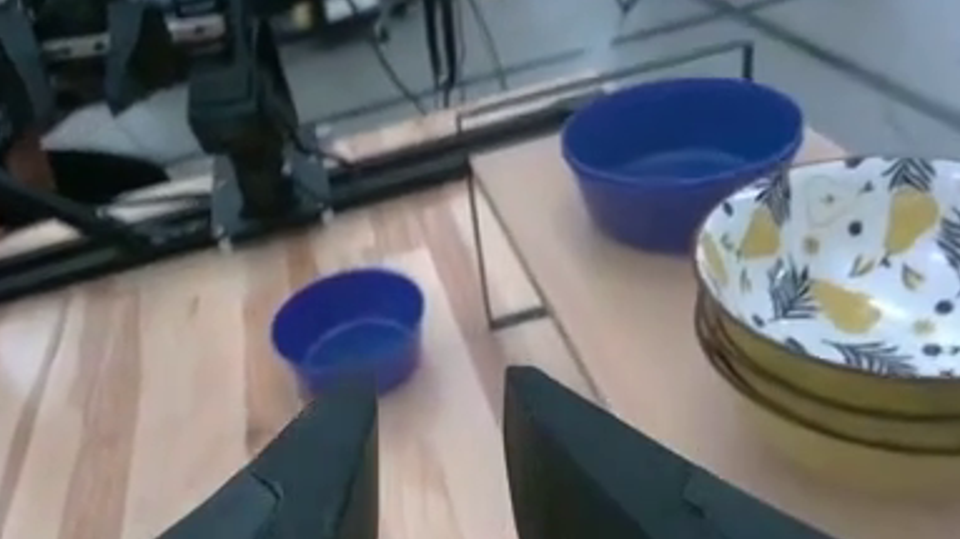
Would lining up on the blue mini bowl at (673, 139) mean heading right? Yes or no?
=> yes
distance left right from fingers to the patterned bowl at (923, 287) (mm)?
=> Compared with the fingertips, the patterned bowl at (923, 287) sits off to the side by 200 mm right.
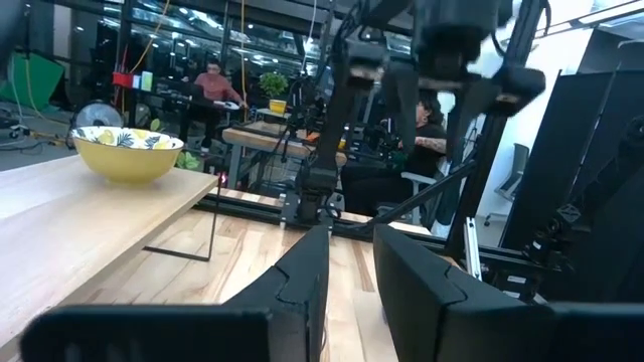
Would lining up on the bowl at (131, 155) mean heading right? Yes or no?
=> no
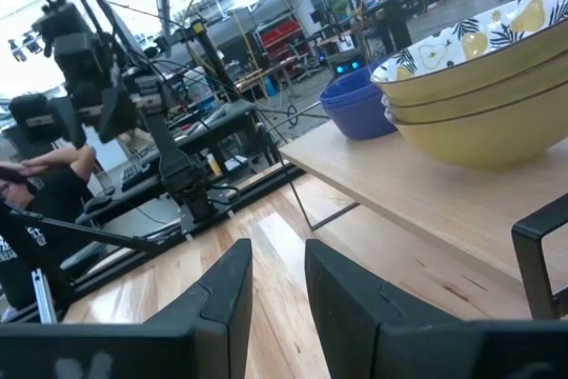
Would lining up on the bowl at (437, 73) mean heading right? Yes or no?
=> yes
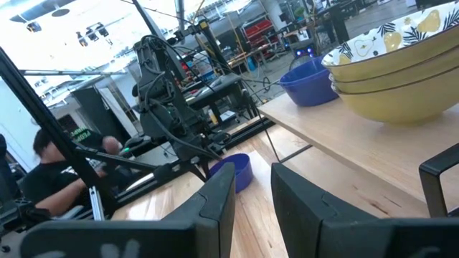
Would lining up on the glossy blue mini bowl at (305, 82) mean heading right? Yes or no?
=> yes
